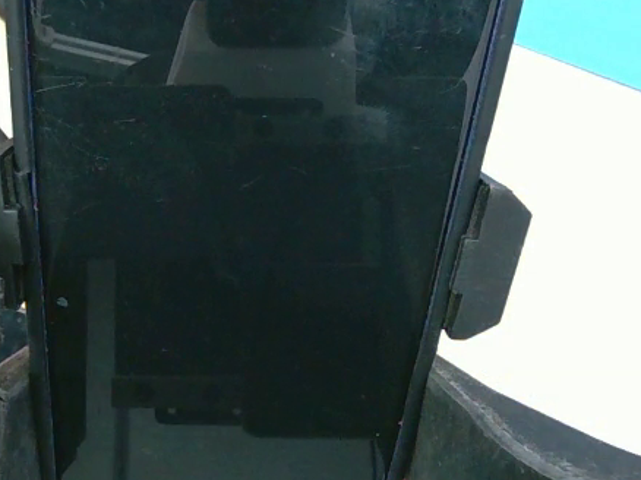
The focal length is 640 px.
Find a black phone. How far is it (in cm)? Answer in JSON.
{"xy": [258, 65], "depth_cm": 9.5}
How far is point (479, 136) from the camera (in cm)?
9.9
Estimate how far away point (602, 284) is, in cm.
38.3
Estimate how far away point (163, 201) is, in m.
0.104
